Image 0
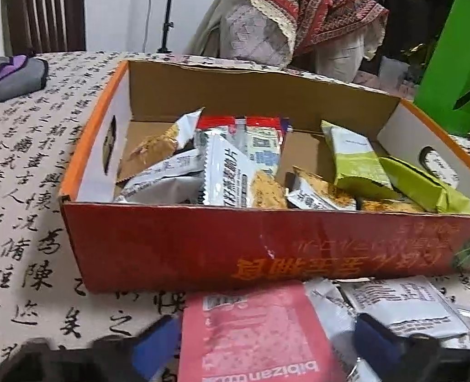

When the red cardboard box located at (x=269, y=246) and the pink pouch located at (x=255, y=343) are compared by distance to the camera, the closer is the pink pouch.
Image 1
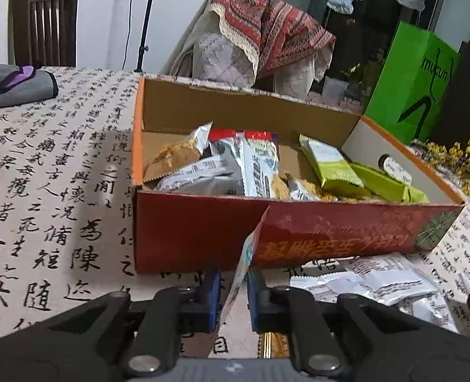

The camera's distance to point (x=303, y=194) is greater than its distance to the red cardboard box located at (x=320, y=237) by 2.2 inches.
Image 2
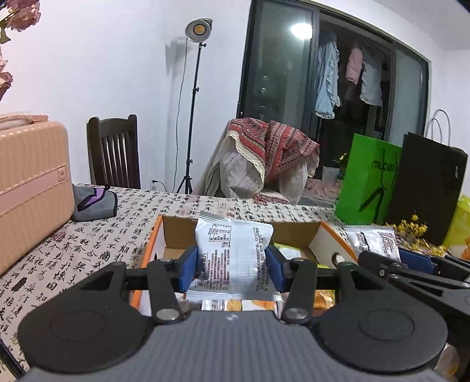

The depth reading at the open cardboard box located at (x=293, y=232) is 17.0 inches.
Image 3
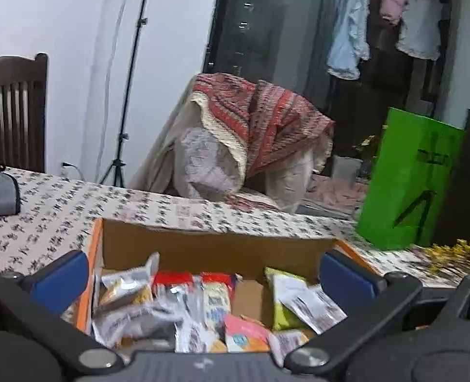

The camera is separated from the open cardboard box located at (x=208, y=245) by 17.6 inches.
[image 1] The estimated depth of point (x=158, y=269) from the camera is 7.8 inches.
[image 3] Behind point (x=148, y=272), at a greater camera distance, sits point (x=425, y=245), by 16.0 inches.
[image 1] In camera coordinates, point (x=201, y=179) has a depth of 8.7 inches.
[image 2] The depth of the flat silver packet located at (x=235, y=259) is 5.3 inches.
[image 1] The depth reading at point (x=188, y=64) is 42.8 inches.
